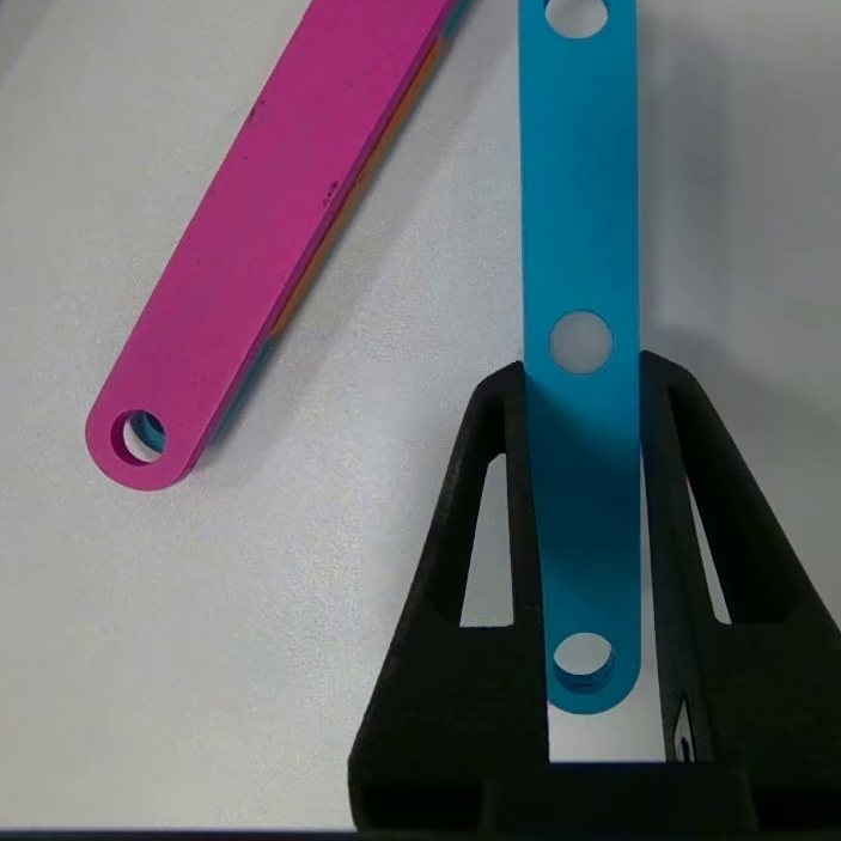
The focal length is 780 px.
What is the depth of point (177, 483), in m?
0.14
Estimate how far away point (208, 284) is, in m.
0.13
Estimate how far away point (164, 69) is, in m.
0.14
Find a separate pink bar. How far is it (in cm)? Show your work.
Pixel: (369, 29)
Edge pixels: (211, 185), (317, 245)
Apparent size = √((317 − 211)² + (245 − 185)²) = 122 px
True size ≈ 2.0 cm
Depth = focal length × true size / apparent size = 780 × 2.0 / 122 = 12.8 cm
